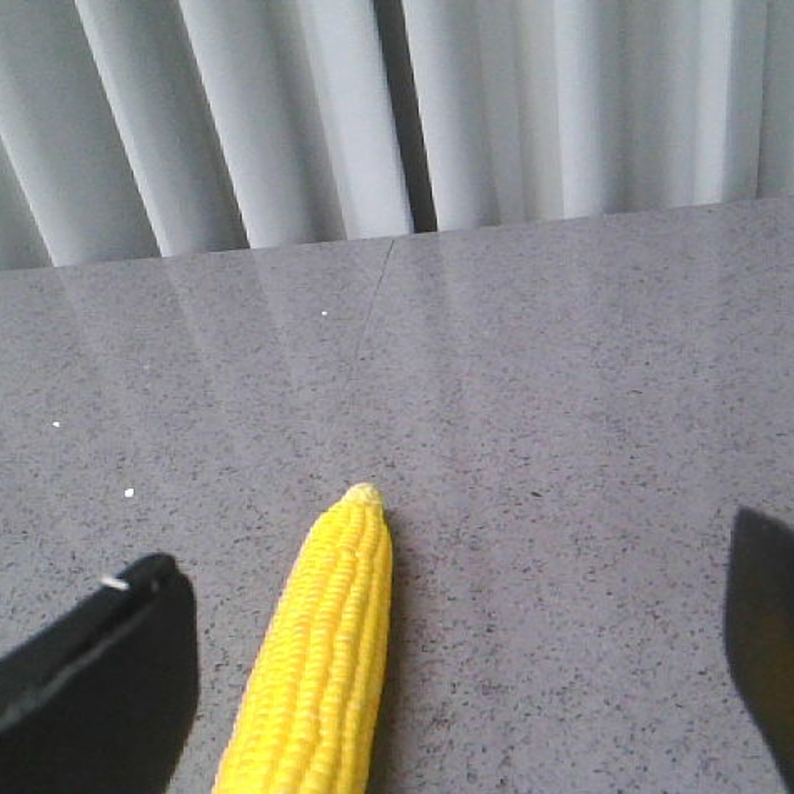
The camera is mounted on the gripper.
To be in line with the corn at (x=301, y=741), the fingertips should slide 5.2 cm to the left.
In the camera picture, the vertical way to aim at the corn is down.
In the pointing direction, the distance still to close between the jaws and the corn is 11.3 cm.
